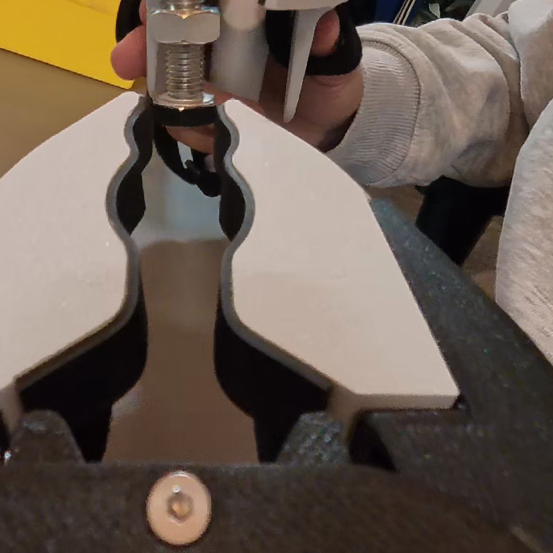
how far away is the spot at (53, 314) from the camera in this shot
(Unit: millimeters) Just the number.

73

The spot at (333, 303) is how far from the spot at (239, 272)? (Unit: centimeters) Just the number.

1.4

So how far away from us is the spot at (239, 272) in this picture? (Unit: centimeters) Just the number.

8.2

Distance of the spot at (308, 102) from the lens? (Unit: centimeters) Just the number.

24.6

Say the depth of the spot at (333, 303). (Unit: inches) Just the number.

3.1

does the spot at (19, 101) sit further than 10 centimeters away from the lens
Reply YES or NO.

YES

